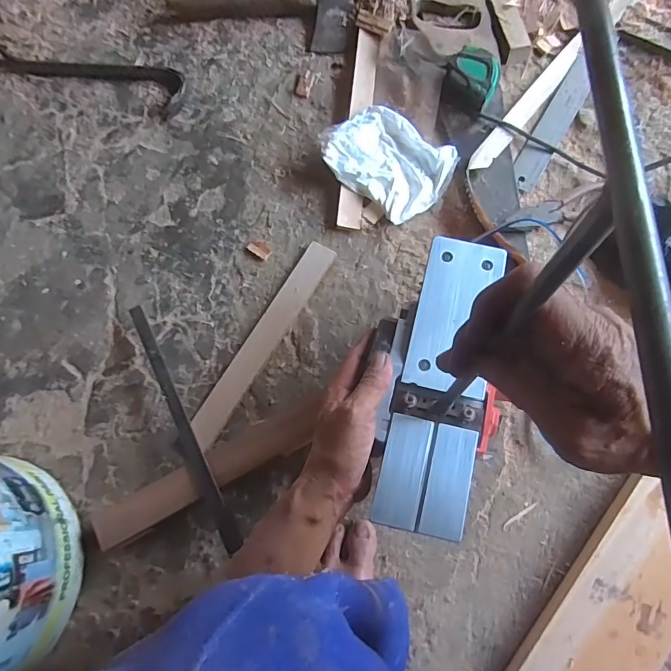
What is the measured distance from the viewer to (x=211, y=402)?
0.583 m

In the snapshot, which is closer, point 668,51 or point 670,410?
point 670,410

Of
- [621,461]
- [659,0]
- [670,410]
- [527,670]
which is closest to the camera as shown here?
[670,410]

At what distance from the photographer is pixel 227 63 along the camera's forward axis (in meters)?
0.733

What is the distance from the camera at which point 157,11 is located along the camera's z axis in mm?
775

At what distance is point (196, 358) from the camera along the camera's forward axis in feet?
2.007

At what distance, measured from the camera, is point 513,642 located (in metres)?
0.466

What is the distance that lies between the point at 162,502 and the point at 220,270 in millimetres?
293

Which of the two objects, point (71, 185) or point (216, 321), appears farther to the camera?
point (71, 185)

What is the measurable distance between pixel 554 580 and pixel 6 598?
1.768ft

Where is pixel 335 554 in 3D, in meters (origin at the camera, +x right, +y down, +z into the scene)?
(0.003, 0.241, 0.502)

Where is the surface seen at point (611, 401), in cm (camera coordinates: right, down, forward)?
(12.3, 3.0, 19.0)

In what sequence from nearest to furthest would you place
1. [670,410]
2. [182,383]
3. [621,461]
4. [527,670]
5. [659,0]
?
[670,410] → [621,461] → [527,670] → [182,383] → [659,0]

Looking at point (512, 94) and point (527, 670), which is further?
point (512, 94)

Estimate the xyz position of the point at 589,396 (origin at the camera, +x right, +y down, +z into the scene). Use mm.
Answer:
(115, 28, 195)

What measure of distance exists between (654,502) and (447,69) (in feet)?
1.988

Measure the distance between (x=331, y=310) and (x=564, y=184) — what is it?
0.368 m

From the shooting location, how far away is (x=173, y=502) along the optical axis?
0.530 m

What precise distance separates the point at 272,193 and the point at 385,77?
23.1 centimetres

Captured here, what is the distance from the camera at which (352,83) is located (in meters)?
0.672

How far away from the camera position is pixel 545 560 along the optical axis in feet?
1.593

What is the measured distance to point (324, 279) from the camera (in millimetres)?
609

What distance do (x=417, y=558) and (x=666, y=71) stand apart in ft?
2.513
